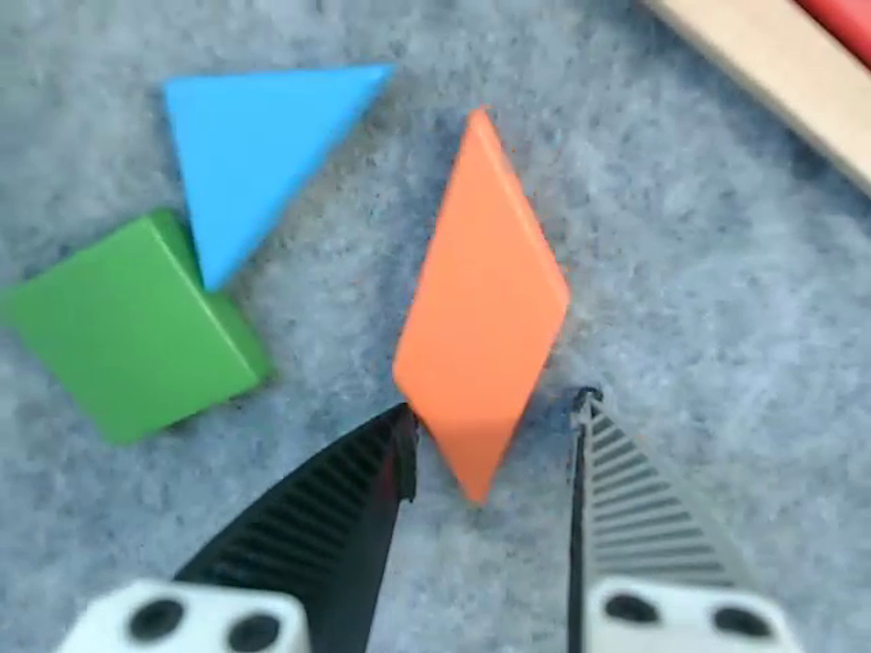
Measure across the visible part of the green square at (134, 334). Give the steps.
Physical size ≈ 3.4 cm
Edge pixels: (87, 249), (180, 417)
Apparent size = √((180 - 87)² + (417 - 249)²) = 192 px
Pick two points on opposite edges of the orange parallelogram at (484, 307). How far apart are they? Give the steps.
Physical size ≈ 2.5 cm
Edge pixels: (417, 286), (558, 330)
Apparent size = √((558 - 417)² + (330 - 286)²) = 148 px
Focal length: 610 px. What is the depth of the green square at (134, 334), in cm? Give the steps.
Depth = focal length × physical size / apparent size = 610 × 3.4 / 192 = 10.8 cm
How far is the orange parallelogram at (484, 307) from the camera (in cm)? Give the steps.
Depth = focal length × physical size / apparent size = 610 × 2.5 / 148 = 10.3 cm
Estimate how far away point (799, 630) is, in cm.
14.3
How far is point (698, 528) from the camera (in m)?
0.087
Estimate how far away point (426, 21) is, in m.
0.096
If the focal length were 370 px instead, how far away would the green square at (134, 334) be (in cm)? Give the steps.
Depth = focal length × physical size / apparent size = 370 × 3.4 / 192 = 6.6 cm
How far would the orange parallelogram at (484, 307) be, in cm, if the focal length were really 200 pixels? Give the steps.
Depth = focal length × physical size / apparent size = 200 × 2.5 / 148 = 3.4 cm
